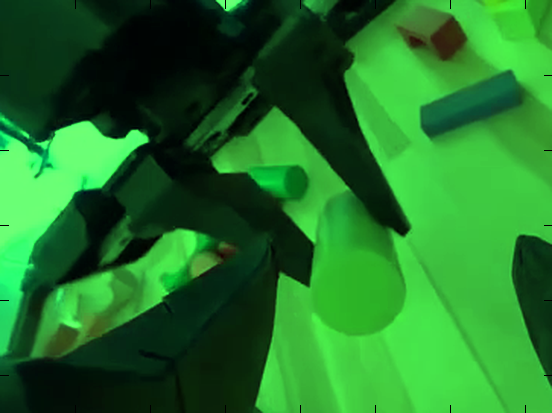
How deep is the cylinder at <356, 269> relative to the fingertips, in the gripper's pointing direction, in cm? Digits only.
3.2
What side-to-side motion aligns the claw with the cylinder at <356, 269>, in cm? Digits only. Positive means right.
-0.8
